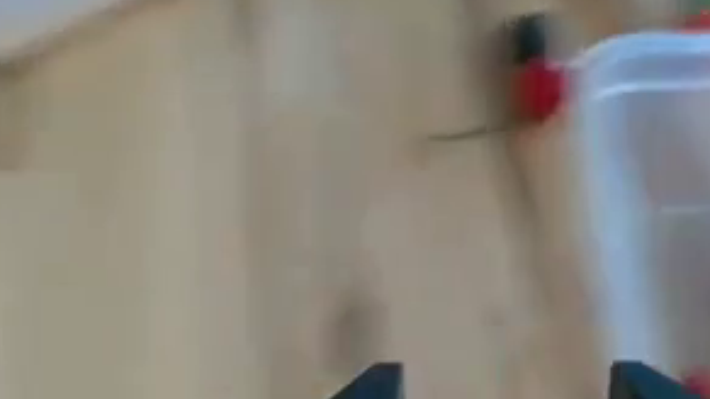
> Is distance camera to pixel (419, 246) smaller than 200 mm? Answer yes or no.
no
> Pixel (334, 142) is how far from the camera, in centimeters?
32.5 cm
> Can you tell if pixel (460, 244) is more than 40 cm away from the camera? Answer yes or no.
no
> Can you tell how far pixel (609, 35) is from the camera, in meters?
0.352 m
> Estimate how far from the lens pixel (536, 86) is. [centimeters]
32.0 cm
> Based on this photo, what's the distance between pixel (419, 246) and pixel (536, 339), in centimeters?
5.6 cm
